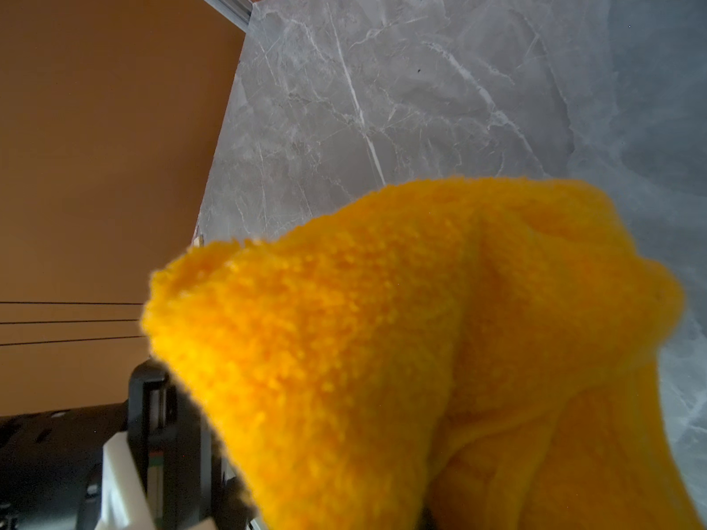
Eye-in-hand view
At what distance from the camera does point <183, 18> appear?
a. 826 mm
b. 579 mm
b.
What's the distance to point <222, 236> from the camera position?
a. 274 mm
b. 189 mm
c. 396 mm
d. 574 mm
d.
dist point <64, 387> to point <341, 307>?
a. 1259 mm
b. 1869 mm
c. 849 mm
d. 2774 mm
c.
